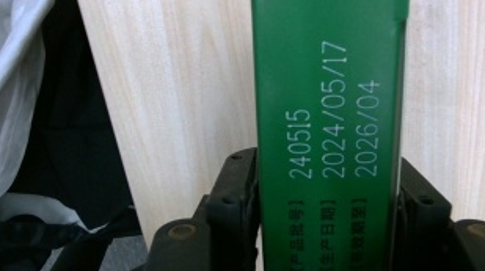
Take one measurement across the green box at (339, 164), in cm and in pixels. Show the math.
Real size: about 2.9 cm
Endpoints: (259, 164), (397, 164)
Apparent size = 397 - 259 = 138 px
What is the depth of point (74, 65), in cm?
24.0
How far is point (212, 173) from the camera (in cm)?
21.4
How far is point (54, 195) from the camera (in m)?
0.276
